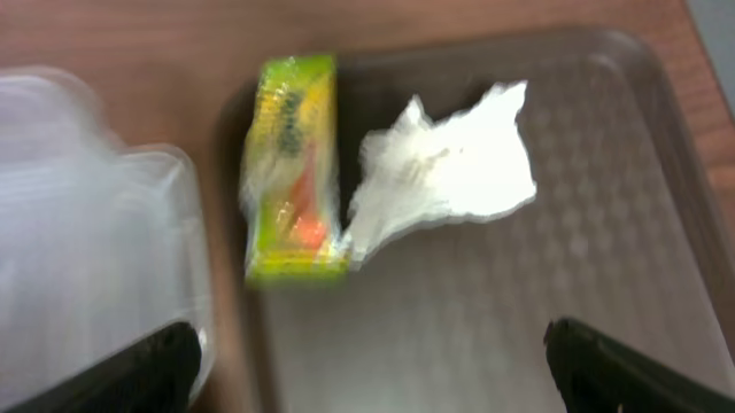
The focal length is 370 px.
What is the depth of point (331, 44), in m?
0.24
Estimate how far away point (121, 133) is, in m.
0.22
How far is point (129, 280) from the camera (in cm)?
20.1
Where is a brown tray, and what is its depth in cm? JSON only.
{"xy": [415, 339], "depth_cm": 21.0}
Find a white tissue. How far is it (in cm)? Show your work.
Location: (445, 168)
Opposite edges: (414, 98), (455, 222)
Size in the image = sqrt((455 - 414)**2 + (222 - 98)**2) = 131 px
Actual size ~ 7.7 cm
Distance = focal length * actual size / size in the image = 370 * 7.7 / 131 = 21.7 cm
